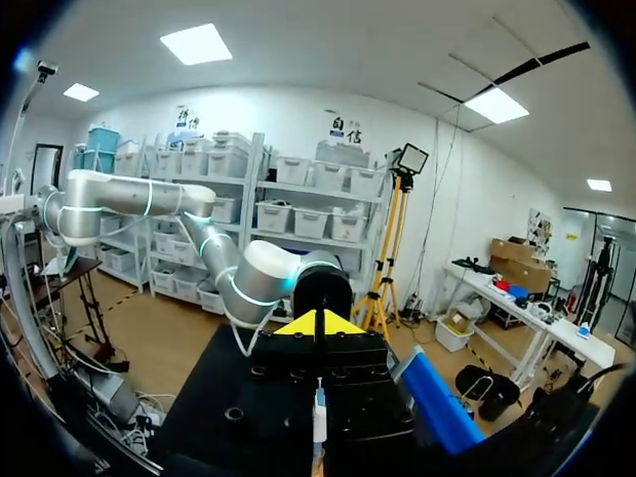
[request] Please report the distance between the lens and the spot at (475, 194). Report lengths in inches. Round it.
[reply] The spot at (475, 194) sits about 94 in away.
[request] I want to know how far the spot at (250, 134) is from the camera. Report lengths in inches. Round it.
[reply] The spot at (250, 134) sits about 86 in away.
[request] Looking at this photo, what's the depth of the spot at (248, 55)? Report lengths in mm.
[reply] Looks like 1474 mm.
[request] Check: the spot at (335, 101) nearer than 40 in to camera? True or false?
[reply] False.
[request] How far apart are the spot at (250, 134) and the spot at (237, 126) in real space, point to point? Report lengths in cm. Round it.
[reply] That's roughly 21 cm.
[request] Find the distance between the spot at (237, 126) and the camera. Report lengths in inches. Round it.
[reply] Maybe 85 in.
